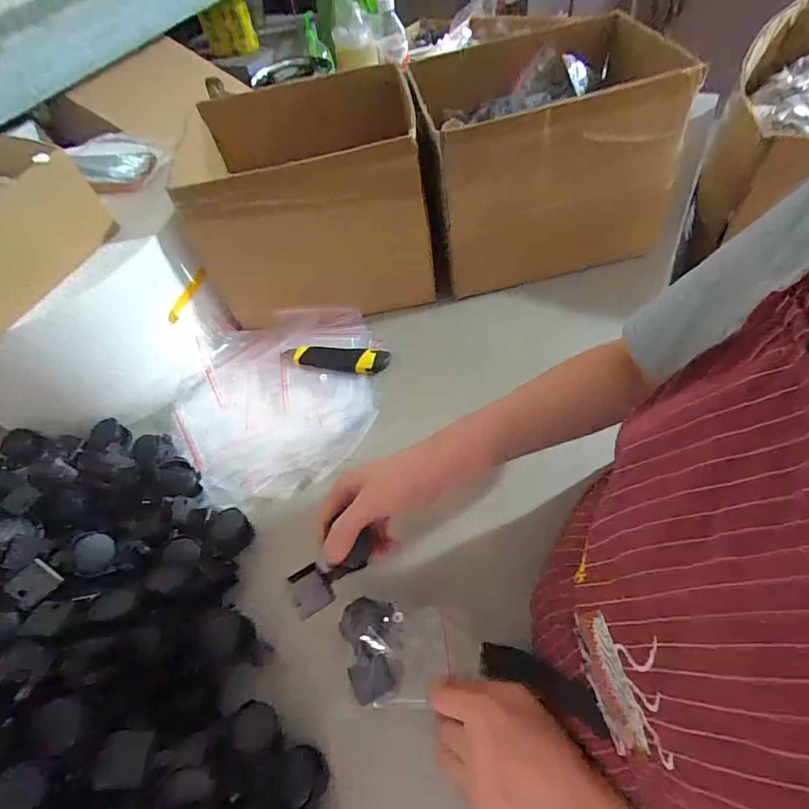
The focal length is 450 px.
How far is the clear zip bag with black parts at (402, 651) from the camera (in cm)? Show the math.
Edges: (339, 631), (447, 631)
Real size ~ 10.1 cm
Apparent size = 447 - 339 = 108 px
Depth = focal length * real size / apparent size = 450 * 10.1 / 108 = 42.1 cm
